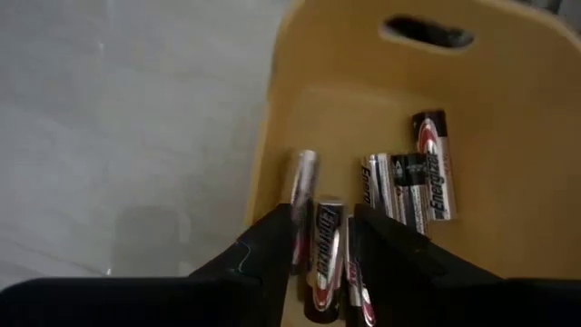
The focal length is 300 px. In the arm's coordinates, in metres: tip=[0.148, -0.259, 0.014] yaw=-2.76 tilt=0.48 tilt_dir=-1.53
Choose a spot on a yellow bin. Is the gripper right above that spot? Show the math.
Yellow bin: pixel (364, 63)
Where the gripper would land: (321, 215)
Offset right in the picture ~ 0.016 m
Offset up in the picture ~ 0.058 m
Picture right, in the arm's axes = (cos(yaw), sin(yaw)) = (cos(-2.76), sin(-2.76)) = (-0.928, -0.372)
Picture up, in the arm's axes = (-sin(yaw), cos(yaw)) = (0.372, -0.928)
Move = offset right * picture right + offset up * picture up = 0.016 * (-0.928, -0.372) + 0.058 * (0.372, -0.928) = (0.007, -0.060) m
Target = tip + move = (0.148, -0.259) + (0.007, -0.060) = (0.155, -0.319) m
Distance to move = sqrt(0.007**2 + (-0.060)**2) = 0.060 m
Lined up (within 0.02 m)? 0.060 >= 0.02, so no
